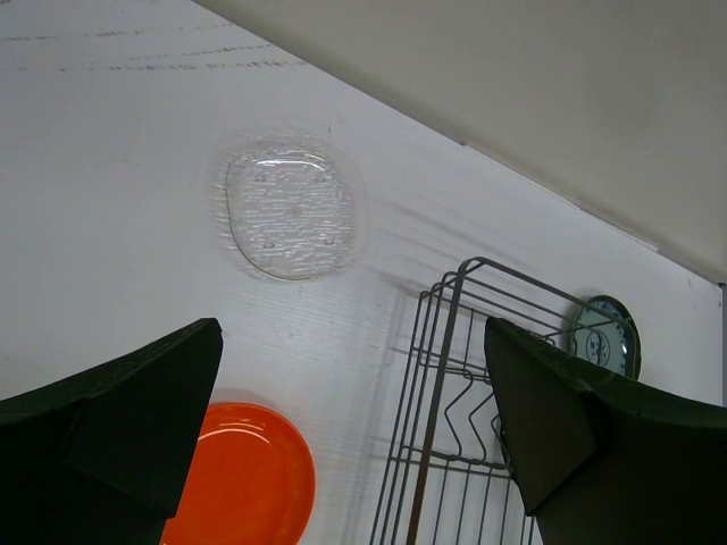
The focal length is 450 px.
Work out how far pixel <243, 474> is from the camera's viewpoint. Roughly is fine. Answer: The z-distance from the camera to pixel <243, 474> is 38 cm.
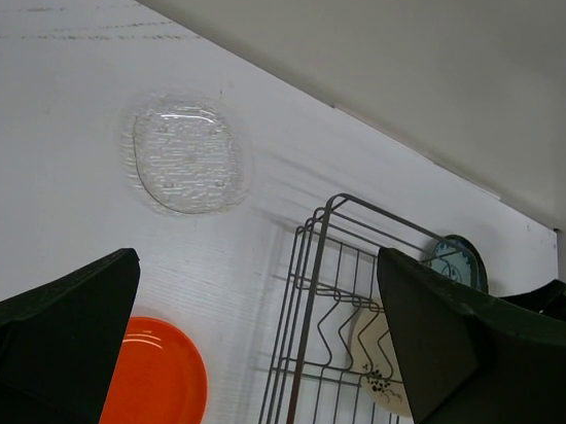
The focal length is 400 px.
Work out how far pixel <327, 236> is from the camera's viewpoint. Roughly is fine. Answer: The z-distance from the camera to pixel <327, 236> is 56 cm.
